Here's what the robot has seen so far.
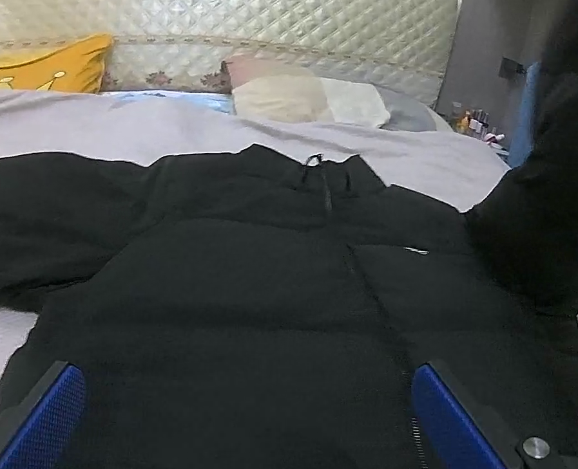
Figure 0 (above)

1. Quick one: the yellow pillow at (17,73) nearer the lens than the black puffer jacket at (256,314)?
Nope.
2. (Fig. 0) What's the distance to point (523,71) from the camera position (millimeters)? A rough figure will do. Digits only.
1336
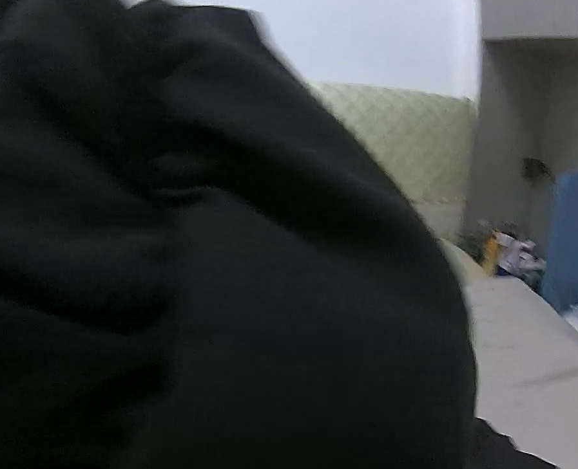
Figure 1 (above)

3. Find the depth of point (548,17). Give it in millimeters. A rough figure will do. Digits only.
832
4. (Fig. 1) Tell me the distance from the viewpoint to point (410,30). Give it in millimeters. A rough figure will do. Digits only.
1148
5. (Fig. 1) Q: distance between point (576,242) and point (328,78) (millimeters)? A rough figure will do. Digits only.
884
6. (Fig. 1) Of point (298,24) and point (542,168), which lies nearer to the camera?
point (298,24)
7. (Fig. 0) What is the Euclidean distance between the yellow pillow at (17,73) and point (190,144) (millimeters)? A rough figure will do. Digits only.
611
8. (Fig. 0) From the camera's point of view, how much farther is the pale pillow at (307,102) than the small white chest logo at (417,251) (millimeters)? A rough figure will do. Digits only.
482
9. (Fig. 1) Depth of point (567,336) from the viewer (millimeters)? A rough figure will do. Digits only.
744
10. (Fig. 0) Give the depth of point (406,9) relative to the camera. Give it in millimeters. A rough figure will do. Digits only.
1133
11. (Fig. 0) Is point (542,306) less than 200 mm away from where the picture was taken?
Nope.
